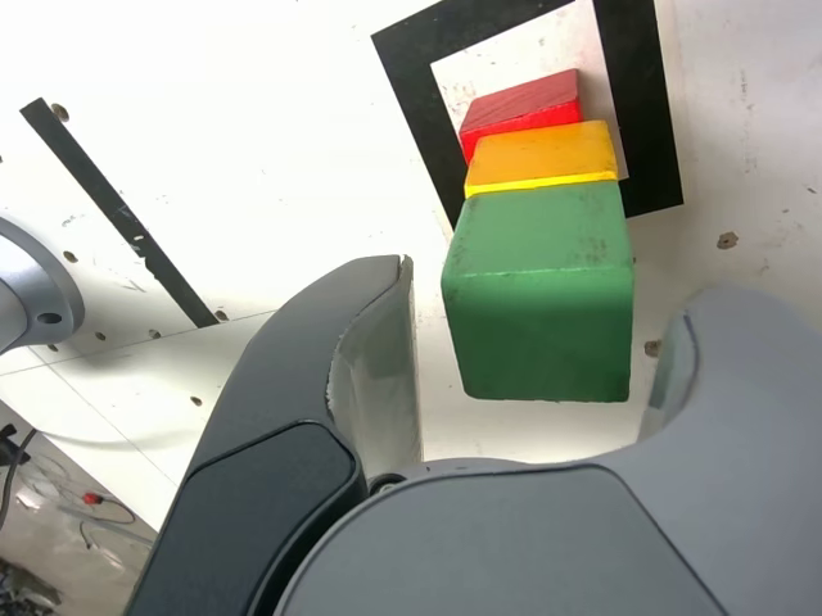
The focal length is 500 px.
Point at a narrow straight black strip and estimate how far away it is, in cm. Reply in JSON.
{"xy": [122, 212], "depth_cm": 28.3}
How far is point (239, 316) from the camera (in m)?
0.313
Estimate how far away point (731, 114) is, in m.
0.182
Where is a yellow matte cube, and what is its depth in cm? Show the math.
Pixel: (542, 157)
Endpoints: (469, 165), (612, 149)
Size in the image = sqrt((612 - 469)^2 + (165 - 149)^2) = 144 px
Real size: about 4.0 cm
Distance = focal length * real size / size in the image = 500 * 4.0 / 144 = 13.9 cm
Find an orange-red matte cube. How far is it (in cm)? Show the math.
Pixel: (520, 108)
Endpoints: (459, 135), (578, 91)
Size in the image = sqrt((578 - 459)^2 + (135 - 91)^2) = 127 px
Real size: about 4.1 cm
Distance = focal length * real size / size in the image = 500 * 4.1 / 127 = 16.1 cm
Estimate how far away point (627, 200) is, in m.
0.211
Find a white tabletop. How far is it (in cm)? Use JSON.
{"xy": [258, 128], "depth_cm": 23.1}
